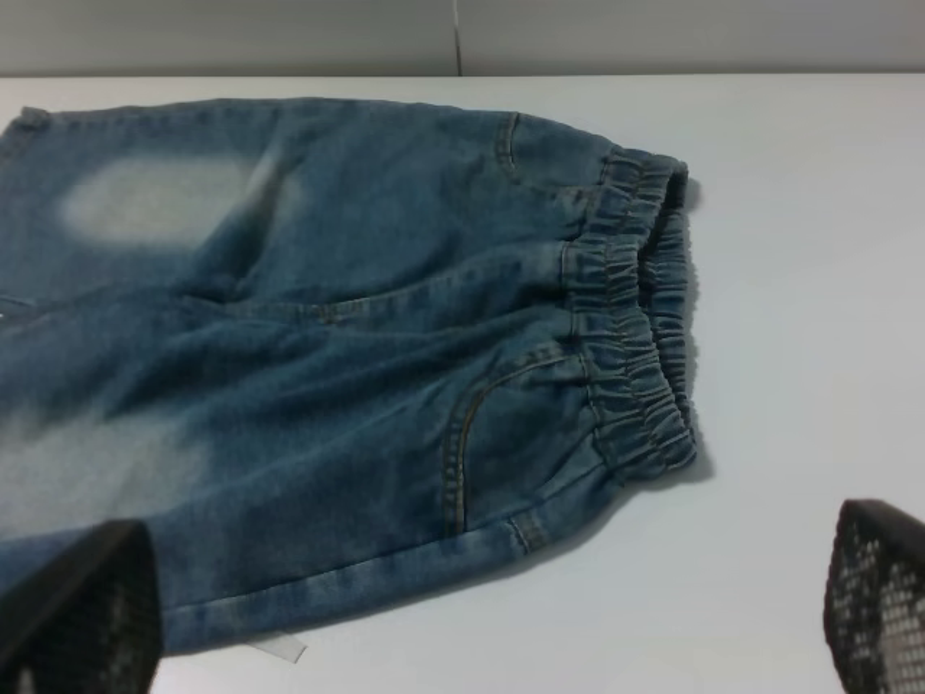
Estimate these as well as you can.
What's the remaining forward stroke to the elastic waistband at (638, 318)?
Still 32.9 cm.

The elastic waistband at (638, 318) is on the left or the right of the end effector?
Right, as far as I can tell.

